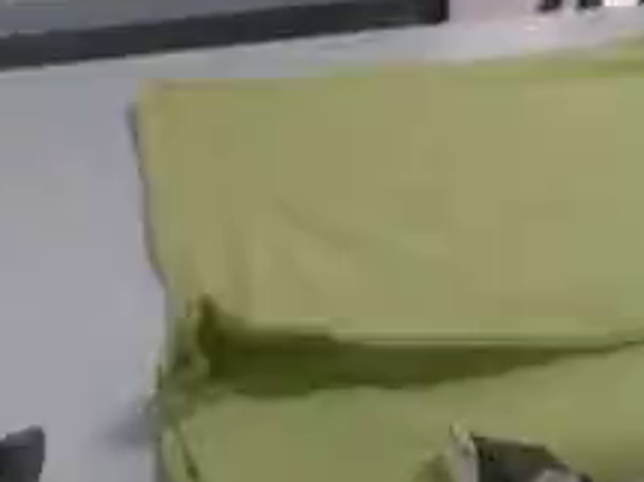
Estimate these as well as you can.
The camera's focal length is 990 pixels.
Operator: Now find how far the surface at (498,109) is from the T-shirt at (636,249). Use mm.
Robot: 134 millimetres.
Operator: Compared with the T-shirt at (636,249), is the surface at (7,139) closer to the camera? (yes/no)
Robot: No.
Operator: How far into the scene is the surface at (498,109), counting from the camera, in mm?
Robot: 453 millimetres.
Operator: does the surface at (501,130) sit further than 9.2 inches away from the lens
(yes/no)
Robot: Yes.
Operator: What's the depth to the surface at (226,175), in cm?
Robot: 39.3 centimetres.
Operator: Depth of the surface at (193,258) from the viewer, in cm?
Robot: 33.2 centimetres.
